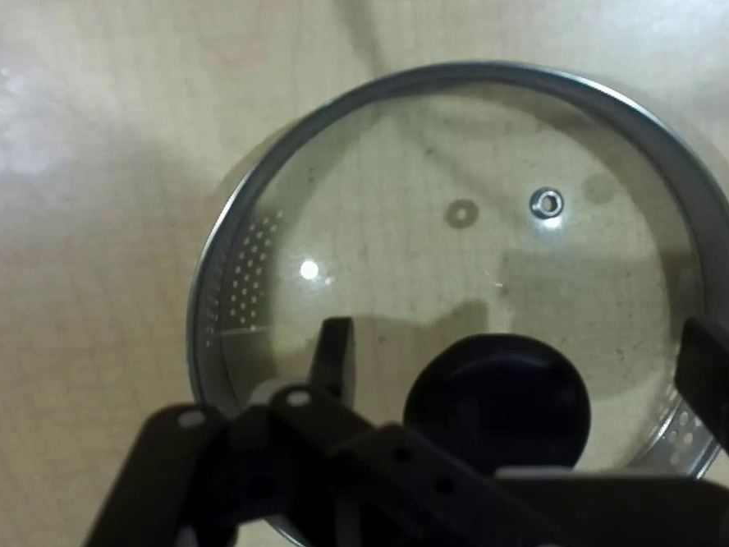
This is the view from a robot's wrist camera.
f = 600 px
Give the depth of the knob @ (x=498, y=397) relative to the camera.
Approx. 16.4 centimeters.
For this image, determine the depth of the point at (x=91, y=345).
Approx. 25.4 centimeters.
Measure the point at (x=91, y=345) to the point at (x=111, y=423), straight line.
Approx. 3.6 centimeters.
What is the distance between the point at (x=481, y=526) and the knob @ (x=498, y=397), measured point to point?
Approx. 9.3 centimeters.
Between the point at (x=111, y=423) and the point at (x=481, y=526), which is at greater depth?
The point at (x=111, y=423).
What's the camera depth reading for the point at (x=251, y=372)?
Approx. 25.4 centimeters.
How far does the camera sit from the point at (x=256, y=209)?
Approx. 23.5 centimeters.
